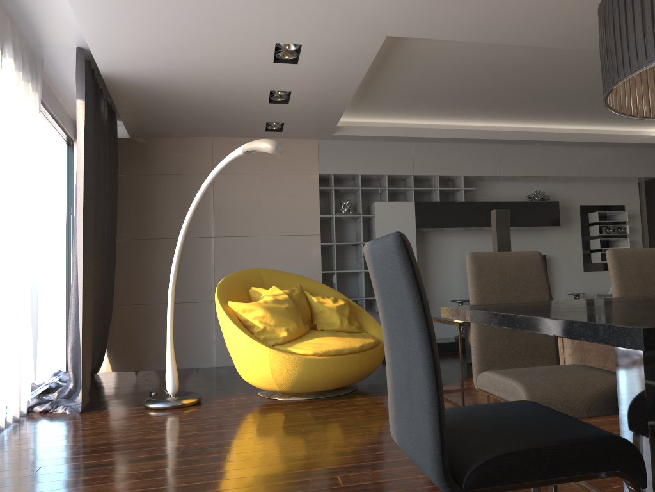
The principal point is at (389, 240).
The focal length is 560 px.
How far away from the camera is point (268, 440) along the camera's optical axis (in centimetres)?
311

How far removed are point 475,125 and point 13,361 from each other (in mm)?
5193

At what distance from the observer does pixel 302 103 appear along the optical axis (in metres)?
5.16

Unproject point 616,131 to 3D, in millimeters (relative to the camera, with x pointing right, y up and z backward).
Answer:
(2963, 1426, -7344)

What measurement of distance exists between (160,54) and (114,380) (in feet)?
10.5

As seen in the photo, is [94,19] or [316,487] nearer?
[316,487]

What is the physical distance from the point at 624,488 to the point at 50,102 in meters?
5.44

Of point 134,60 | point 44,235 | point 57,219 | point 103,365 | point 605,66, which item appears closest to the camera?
point 605,66

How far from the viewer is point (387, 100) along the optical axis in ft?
18.9

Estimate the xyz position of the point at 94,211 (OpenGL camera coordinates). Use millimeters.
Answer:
(-2482, 247, -4743)

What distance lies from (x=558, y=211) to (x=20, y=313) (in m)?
5.80

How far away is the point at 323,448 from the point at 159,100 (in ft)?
11.4

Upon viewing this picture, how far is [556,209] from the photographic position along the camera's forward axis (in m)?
7.16

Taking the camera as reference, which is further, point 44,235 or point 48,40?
point 44,235

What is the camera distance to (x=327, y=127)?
236 inches

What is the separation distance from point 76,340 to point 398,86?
351 centimetres

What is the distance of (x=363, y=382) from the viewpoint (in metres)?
4.80

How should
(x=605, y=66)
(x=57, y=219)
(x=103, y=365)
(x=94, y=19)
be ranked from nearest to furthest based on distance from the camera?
1. (x=605, y=66)
2. (x=94, y=19)
3. (x=57, y=219)
4. (x=103, y=365)

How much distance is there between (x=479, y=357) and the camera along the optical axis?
235 centimetres

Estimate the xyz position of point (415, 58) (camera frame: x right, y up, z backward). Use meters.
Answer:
(0.22, 1.51, -4.69)

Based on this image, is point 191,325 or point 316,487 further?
point 191,325

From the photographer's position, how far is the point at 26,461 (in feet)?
9.48

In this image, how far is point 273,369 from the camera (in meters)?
3.88
